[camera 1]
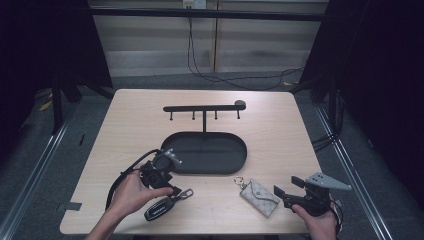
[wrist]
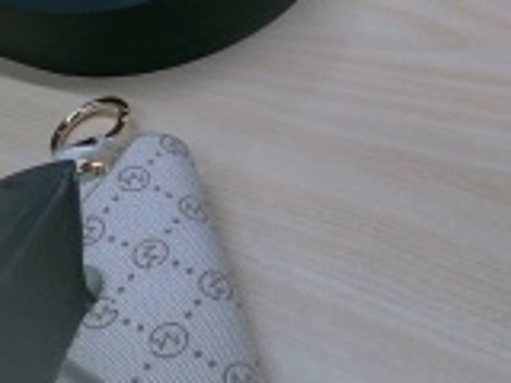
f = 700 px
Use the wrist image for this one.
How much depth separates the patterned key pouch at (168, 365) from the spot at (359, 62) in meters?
0.08
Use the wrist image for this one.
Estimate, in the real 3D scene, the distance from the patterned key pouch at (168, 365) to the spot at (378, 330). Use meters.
0.06
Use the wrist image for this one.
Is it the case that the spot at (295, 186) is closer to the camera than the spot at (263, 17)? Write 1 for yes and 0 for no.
1
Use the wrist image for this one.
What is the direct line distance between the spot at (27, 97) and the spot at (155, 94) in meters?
0.05
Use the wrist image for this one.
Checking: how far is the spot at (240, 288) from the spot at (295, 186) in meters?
0.04
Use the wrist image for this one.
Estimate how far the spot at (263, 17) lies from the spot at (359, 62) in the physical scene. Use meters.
0.04
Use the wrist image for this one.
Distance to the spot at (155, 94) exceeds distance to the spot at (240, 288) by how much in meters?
0.05
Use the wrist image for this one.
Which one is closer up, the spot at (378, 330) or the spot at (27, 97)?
spot at (378, 330)
